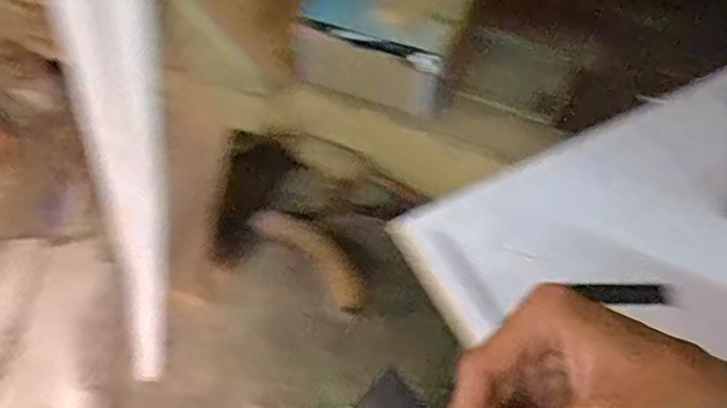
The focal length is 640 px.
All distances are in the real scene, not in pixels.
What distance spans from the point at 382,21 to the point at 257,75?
0.253 m

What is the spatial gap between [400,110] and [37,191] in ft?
3.782

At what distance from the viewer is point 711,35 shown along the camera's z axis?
0.777 metres

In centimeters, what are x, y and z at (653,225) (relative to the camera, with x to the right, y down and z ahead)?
(30.2, 2.2, 66.2)

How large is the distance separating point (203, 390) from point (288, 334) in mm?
595

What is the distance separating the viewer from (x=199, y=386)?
1514 millimetres

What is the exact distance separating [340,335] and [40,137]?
3.727 feet

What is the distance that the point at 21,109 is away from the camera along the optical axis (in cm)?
183.2

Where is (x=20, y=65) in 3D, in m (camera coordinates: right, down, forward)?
(-0.943, -0.382, 1.747)

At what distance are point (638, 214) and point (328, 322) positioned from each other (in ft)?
1.761

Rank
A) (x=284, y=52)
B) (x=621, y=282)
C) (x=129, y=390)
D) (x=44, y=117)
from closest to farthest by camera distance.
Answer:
(x=621, y=282), (x=284, y=52), (x=129, y=390), (x=44, y=117)

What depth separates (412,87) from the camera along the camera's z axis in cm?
101.5

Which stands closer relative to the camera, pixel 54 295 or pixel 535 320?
pixel 535 320

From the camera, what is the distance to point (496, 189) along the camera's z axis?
0.679 meters

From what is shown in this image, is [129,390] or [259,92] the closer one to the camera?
[259,92]

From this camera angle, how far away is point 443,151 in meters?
1.086

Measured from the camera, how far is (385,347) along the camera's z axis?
1.034 meters

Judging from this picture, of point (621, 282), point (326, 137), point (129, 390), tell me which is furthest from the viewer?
point (129, 390)

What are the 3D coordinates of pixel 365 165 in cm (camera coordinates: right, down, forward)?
(0.4, -7.1, 118.6)

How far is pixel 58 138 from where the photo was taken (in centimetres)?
169.7

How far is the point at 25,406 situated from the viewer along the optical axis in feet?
4.192

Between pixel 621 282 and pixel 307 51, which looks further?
pixel 307 51

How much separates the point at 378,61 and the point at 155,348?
2.890 feet
